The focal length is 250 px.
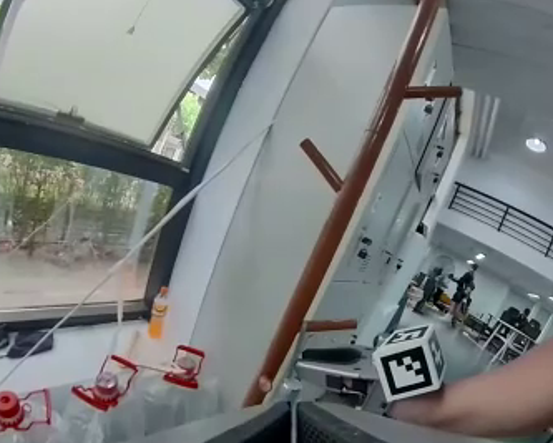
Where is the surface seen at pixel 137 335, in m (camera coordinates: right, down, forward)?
(-0.630, 0.478, 0.958)

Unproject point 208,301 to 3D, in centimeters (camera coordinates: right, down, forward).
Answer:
(-27.0, 30.2, 92.7)

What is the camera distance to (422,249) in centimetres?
159.1

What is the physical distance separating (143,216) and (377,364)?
1157 mm

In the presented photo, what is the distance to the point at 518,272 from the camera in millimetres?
4703

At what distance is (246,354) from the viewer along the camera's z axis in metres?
0.769

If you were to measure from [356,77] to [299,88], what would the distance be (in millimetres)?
204

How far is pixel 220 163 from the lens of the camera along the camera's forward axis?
1.035 meters

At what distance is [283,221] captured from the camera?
785 mm

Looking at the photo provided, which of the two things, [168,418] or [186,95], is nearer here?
[168,418]

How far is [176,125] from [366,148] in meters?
1.073

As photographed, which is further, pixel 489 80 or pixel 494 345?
pixel 494 345

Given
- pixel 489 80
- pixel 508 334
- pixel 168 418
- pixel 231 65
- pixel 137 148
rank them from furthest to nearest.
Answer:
pixel 508 334, pixel 489 80, pixel 231 65, pixel 137 148, pixel 168 418

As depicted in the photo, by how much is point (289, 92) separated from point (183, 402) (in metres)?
1.153

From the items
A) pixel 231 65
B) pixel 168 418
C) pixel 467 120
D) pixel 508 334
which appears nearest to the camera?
pixel 168 418

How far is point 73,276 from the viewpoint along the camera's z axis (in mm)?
934

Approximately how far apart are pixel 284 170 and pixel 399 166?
0.358m

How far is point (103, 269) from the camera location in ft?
3.406

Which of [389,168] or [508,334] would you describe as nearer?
[389,168]

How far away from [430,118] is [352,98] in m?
0.330

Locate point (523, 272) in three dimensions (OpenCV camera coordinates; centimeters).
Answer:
(625.2, 95.4, 462.5)

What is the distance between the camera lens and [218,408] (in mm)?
796

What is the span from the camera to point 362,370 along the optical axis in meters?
0.273
